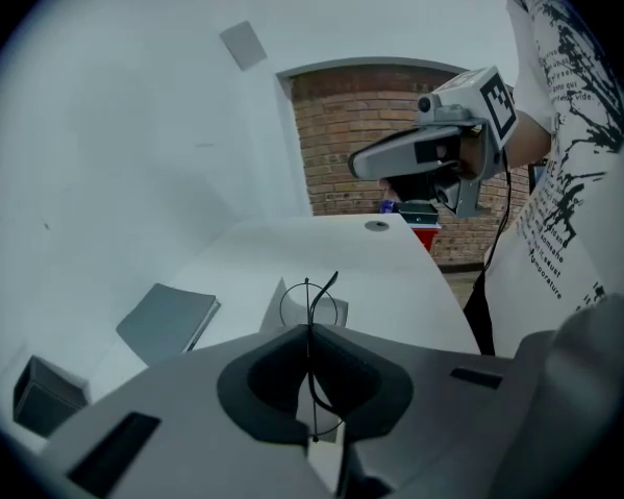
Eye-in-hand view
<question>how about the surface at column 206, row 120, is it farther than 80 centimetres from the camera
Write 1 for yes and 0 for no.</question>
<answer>0</answer>
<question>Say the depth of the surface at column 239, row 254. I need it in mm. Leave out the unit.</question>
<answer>401</answer>
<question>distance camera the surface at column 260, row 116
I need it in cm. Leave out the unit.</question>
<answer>65.5</answer>
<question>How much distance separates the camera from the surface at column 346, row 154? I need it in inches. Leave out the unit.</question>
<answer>36.0</answer>
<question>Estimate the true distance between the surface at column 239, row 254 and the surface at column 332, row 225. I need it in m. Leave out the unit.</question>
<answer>0.289</answer>
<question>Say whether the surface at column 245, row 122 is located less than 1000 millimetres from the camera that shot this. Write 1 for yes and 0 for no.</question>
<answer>1</answer>
